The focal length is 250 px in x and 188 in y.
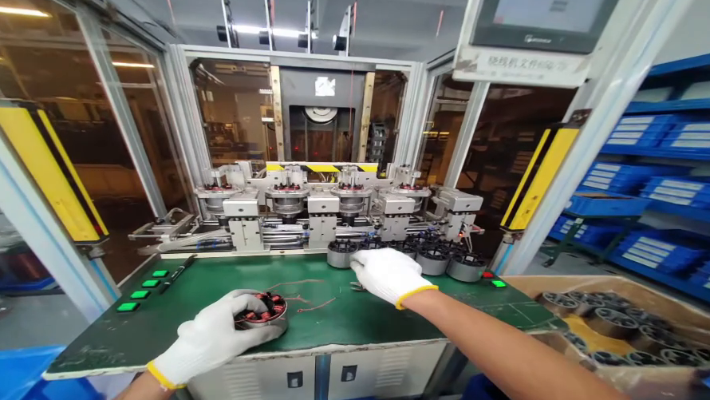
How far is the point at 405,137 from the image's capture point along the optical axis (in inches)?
46.48

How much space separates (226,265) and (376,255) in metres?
0.392

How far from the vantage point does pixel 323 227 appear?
0.506m

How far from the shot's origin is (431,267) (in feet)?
1.644

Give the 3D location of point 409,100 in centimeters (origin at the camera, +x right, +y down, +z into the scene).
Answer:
(21.3, -51.8, 112.0)

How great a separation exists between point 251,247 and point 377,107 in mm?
1412

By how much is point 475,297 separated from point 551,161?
351mm

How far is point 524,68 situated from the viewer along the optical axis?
1.446ft

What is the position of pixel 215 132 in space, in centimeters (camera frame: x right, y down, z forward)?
(-347.6, -219.9, 632.7)

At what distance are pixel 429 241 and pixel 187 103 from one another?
1.069m

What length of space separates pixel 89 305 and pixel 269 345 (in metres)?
0.416

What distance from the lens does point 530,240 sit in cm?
57.1

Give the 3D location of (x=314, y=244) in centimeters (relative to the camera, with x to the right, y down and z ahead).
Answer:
(-9.0, 12.9, 53.2)

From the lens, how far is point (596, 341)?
20.64 inches

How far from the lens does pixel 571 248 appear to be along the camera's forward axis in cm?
254.7

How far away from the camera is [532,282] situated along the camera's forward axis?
605 millimetres

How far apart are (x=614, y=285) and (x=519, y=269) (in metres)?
0.254

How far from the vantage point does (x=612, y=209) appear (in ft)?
6.610
